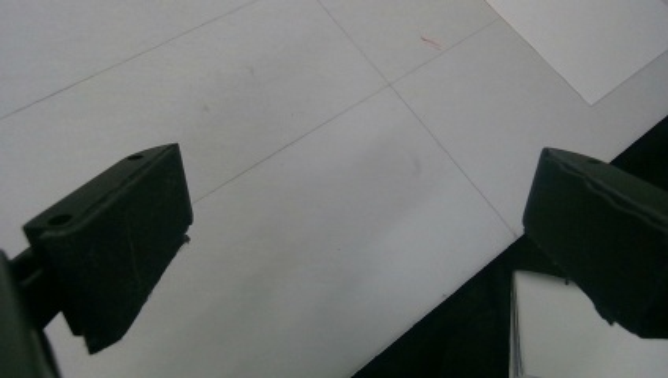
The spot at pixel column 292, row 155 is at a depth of 17.9 centimeters.
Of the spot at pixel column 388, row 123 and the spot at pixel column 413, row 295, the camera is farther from the spot at pixel column 388, row 123.
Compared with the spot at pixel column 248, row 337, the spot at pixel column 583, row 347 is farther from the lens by 4.3 centimeters.
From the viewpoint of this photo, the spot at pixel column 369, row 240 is 16.8 centimeters away.
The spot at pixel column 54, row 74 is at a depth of 18.1 centimeters.
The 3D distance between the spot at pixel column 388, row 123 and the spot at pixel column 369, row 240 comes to 6.6 centimeters.
